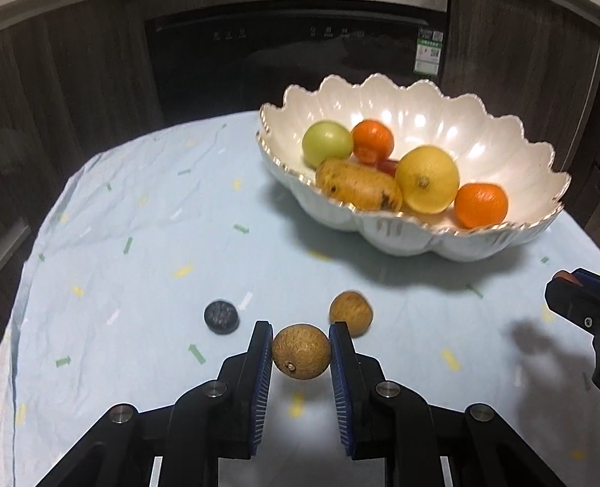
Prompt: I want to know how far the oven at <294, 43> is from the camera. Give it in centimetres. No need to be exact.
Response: I'd say 47 cm.

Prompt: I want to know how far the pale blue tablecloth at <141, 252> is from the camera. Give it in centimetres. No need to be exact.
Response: I'd say 23 cm.

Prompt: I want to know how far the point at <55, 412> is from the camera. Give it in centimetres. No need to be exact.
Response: I'd say 13 cm.

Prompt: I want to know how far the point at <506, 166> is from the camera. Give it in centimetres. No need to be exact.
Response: I'd say 27 cm.

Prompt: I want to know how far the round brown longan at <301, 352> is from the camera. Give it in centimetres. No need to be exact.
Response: I'd say 10 cm.

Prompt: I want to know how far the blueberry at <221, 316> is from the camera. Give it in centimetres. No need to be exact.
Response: I'd say 18 cm.

